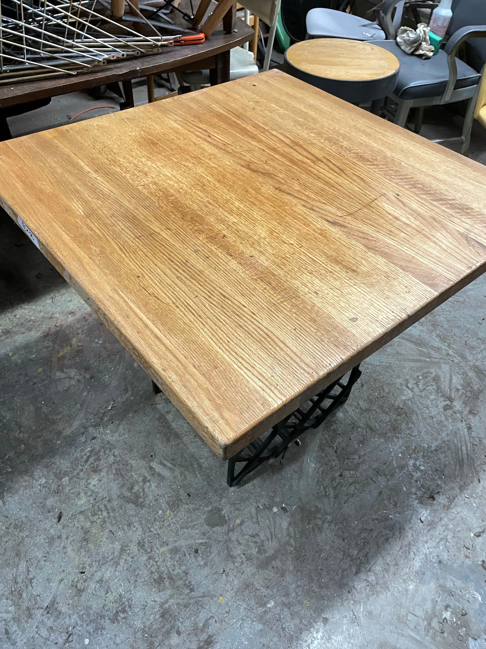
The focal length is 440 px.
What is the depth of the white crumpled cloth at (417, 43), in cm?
263.3
